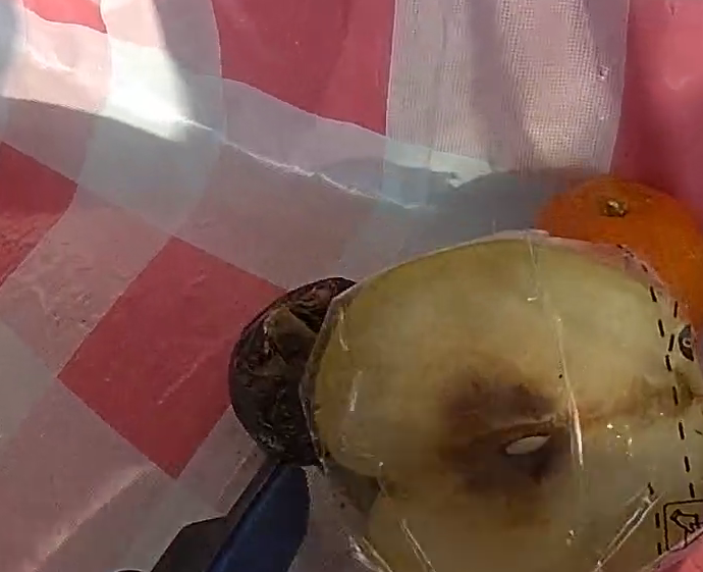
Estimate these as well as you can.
distance from point column 497, row 282 to the dark wrinkled fruit near column 274, row 372? Spell it out.
Answer: two inches
What's the camera depth reading for the dark wrinkled fruit near column 274, row 372? Spell it out.
Answer: five inches
How much distance separates the camera from point column 210, row 97? Spell it out.
Answer: seven inches
Which has the lower depth value, point column 92, row 7 or point column 497, row 282?
Answer: point column 497, row 282
Between point column 179, row 109 and point column 327, row 358, which is at greater depth?
Answer: point column 179, row 109
Now find how far point column 327, row 358 is from point column 210, row 97. Spell it out.
Answer: four inches
